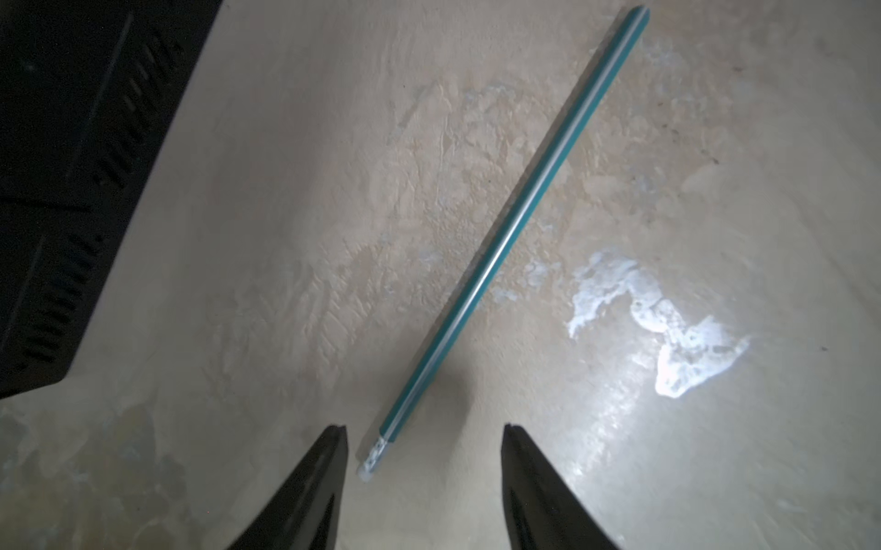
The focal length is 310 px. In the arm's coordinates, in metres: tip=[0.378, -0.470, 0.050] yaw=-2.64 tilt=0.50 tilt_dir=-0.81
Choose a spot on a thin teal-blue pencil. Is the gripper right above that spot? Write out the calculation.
Thin teal-blue pencil: at (506, 248)
Going straight down, the gripper lands at: (437, 415)
Error right in the picture: about 0.025 m
Error up in the picture: about 0.057 m
Picture right, in the arm's axes = (cos(yaw), sin(yaw)) = (cos(-2.64), sin(-2.64)) = (-0.877, -0.481)
Picture up, in the arm's axes = (-sin(yaw), cos(yaw)) = (0.481, -0.877)
Move = error right * picture right + error up * picture up = 0.025 * (-0.877, -0.481) + 0.057 * (0.481, -0.877) = (0.005, -0.062) m
New position = tip + move = (0.378, -0.470) + (0.005, -0.062) = (0.383, -0.532) m
Distance to move = sqrt(0.005^2 + (-0.062)^2) = 0.062 m
Lined up (within 0.02 m)? 0.062 >= 0.02, so no
